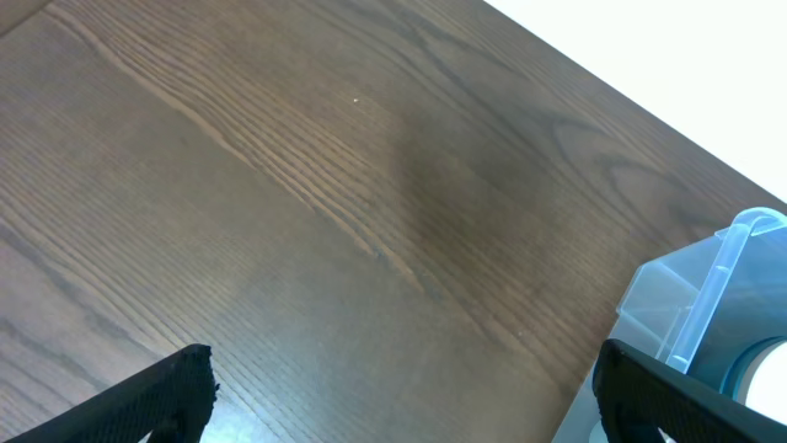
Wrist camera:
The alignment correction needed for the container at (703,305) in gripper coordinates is 0.225m to the right and 0.109m down.
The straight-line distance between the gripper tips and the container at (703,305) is 0.298m.
